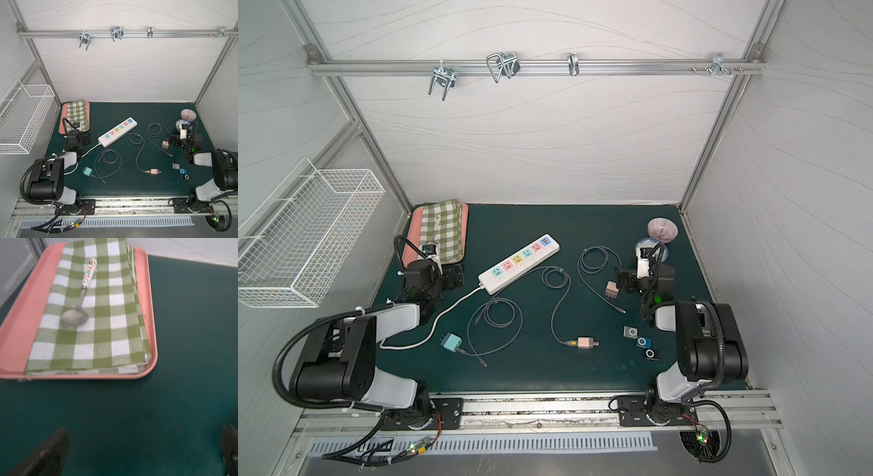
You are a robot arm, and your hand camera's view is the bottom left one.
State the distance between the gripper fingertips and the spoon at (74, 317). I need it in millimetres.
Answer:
around 189 millimetres
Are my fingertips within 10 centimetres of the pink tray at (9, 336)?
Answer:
no
